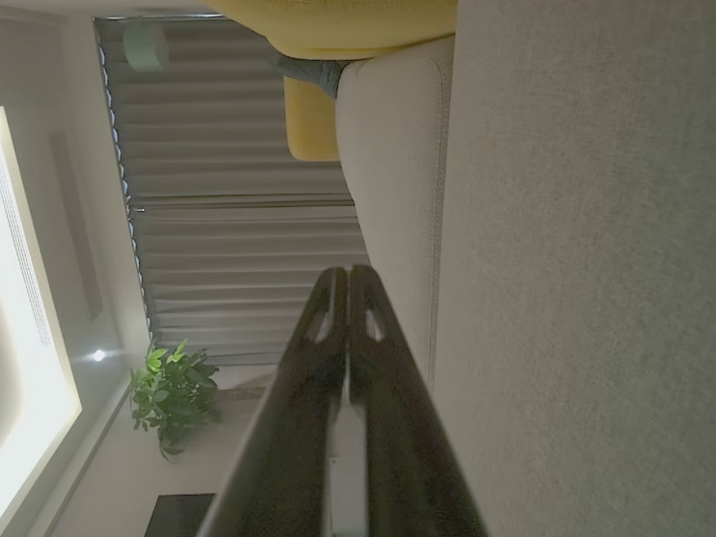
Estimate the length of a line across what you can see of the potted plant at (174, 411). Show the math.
Physical size ≈ 77.7 cm
Edges: (172, 349), (176, 454)
Size in pixels = sqrt((176 - 172)^2 + (454 - 349)^2) = 105 px
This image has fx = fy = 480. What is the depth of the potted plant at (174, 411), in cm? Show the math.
Distance from the camera = focal length * physical size / size in pixels = 480 * 77.7 / 105 = 355.2 cm
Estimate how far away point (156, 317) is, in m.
4.308
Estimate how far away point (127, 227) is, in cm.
396.8
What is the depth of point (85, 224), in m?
3.855
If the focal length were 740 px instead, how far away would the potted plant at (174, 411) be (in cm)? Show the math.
Distance from the camera = focal length * physical size / size in pixels = 740 * 77.7 / 105 = 547.6 cm
